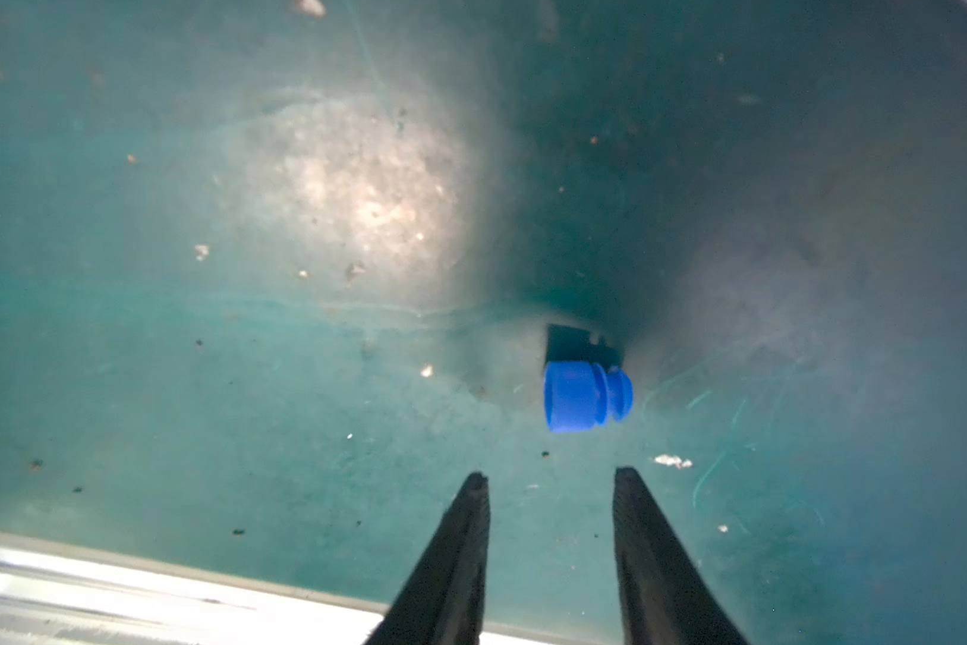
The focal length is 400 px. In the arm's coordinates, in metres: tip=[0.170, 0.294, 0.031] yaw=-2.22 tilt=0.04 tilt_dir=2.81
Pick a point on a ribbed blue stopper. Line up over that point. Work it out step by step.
Ribbed blue stopper: pixel (586, 397)
Where the gripper would land: (543, 424)
Offset right in the picture ≈ 0.010 m
Offset up in the picture ≈ 0.021 m
Picture right, in the arm's axes = (cos(yaw), sin(yaw)) = (cos(-2.22), sin(-2.22)) = (-0.605, -0.797)
Picture up, in the arm's axes = (-sin(yaw), cos(yaw)) = (0.797, -0.605)
Move = offset right × picture right + offset up × picture up = 0.010 × (-0.605, -0.797) + 0.021 × (0.797, -0.605) = (0.011, -0.021) m
Target = tip + move = (0.170, 0.294) + (0.011, -0.021) = (0.181, 0.273) m
Distance to move = √(0.011² + (-0.021)²) = 0.024 m
Lined up before the move (within 0.02 m)? 0.024 ≥ 0.02, so no
